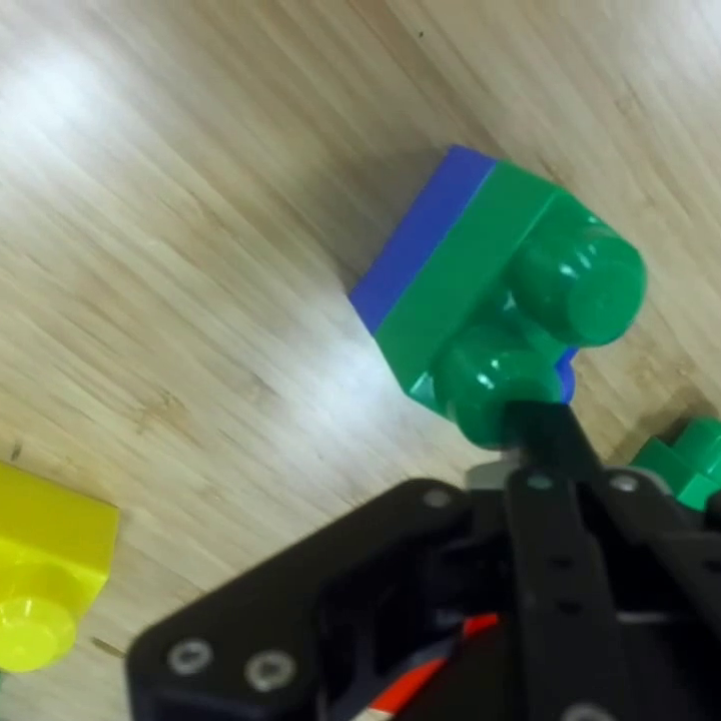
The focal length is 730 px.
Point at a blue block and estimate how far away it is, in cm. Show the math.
Pixel: (467, 166)
Edges: (361, 318), (476, 151)
Size in pixels = √((476 - 361)² + (318 - 151)²) = 203 px
Real size ≈ 6.2 cm
Distance from the camera = focal length × real size / size in pixels = 730 × 6.2 / 203 = 22.3 cm
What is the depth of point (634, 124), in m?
0.26
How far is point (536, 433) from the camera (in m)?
0.15
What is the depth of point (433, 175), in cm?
24.2
